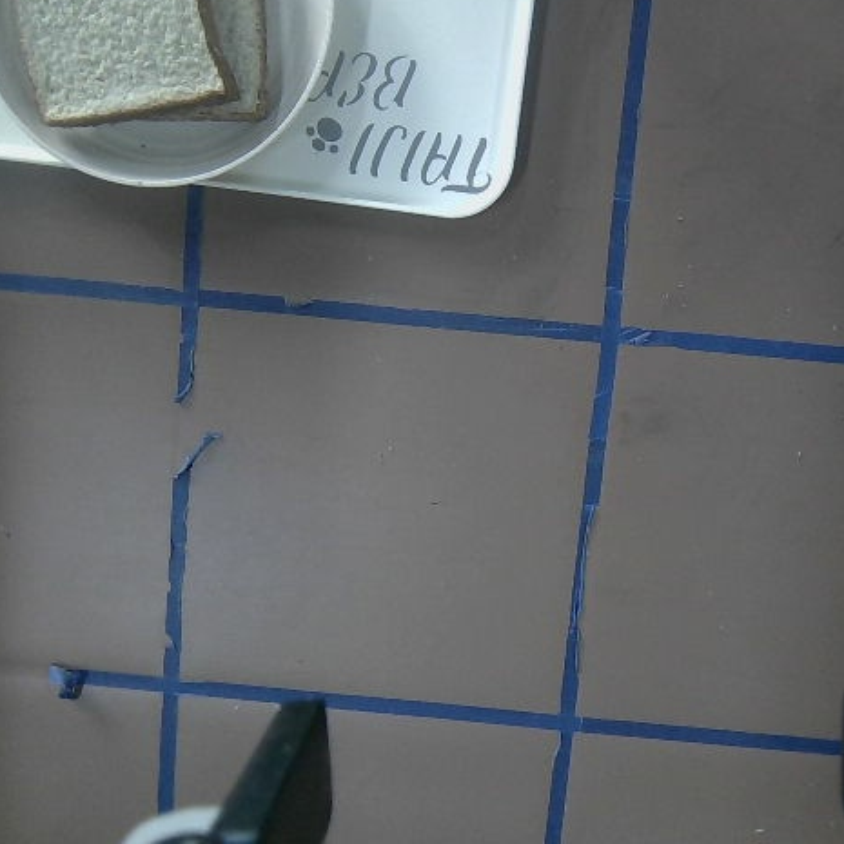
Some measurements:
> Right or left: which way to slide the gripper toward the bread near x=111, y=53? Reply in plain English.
Left, judging by the image.
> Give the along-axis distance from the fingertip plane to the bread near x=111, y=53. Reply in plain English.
30.6 cm.
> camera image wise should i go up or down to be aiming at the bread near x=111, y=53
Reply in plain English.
The answer is up.
